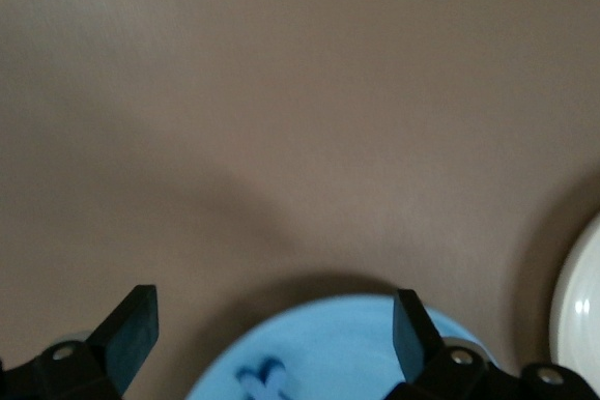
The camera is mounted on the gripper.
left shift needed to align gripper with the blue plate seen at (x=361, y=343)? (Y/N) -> N
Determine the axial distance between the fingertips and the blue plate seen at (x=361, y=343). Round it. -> 6 cm
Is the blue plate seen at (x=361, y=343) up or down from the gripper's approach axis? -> down
